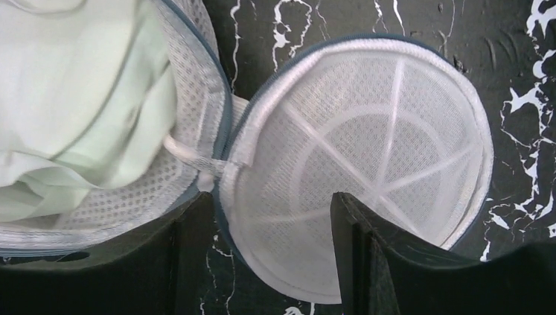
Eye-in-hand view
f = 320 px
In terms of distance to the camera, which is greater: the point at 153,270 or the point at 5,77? The point at 5,77
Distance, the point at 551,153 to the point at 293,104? 16.4 centimeters
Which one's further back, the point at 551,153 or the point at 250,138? The point at 551,153
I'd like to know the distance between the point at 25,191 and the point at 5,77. 5.7 centimeters
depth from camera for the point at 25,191 16.0 centimeters
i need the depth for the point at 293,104 15.2 centimeters
